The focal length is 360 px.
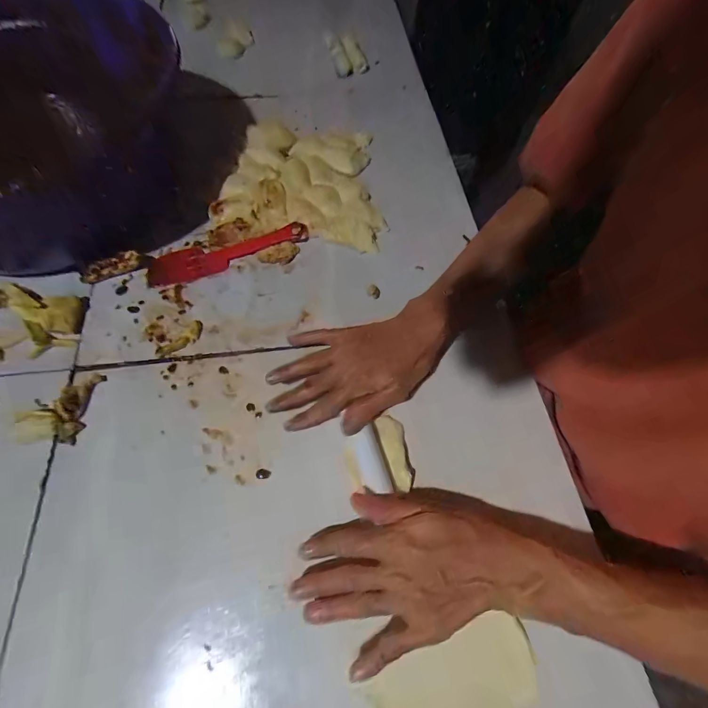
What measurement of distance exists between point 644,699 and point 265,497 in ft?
1.238

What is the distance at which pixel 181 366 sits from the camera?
398 mm

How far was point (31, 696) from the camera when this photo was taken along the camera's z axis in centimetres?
30.6

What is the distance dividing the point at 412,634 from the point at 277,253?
16.44 inches

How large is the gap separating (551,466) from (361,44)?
877 millimetres

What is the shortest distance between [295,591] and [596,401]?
295mm

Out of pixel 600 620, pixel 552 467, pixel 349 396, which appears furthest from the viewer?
pixel 552 467

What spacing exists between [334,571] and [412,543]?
0.068m

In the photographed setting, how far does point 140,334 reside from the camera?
16.28 inches

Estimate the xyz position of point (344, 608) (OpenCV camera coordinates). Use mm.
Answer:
(-7, 195, 275)

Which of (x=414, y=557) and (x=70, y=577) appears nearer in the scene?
(x=414, y=557)

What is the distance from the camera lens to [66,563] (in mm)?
359

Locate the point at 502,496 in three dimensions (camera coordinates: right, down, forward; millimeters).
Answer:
(284, 273, 686)

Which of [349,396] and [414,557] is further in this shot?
[349,396]

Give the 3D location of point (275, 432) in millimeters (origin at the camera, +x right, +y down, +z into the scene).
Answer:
(-80, 80, 366)

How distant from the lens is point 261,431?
1.202ft

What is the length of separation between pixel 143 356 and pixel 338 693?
38.6 cm

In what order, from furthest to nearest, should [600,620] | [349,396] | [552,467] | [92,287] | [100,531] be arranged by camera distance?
[552,467], [92,287], [100,531], [349,396], [600,620]

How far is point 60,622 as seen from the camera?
33.9 cm

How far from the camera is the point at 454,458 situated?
72.9 centimetres

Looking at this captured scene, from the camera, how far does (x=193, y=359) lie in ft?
1.313

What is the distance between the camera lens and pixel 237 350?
0.407 metres

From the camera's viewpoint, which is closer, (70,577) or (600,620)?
(600,620)
